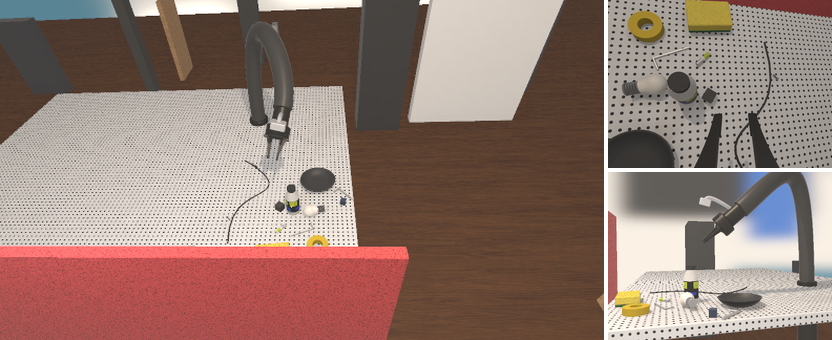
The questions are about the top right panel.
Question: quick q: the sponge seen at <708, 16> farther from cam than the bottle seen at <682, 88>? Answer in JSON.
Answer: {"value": true}

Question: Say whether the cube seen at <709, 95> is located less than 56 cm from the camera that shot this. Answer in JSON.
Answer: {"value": true}

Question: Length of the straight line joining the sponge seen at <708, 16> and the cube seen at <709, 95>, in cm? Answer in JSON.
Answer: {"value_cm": 19.6}

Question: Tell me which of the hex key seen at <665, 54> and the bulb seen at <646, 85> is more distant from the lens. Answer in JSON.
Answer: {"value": "hex key"}

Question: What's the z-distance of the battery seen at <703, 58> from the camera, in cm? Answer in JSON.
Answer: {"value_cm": 32.8}

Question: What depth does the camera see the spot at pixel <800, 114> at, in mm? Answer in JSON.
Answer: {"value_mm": 340}

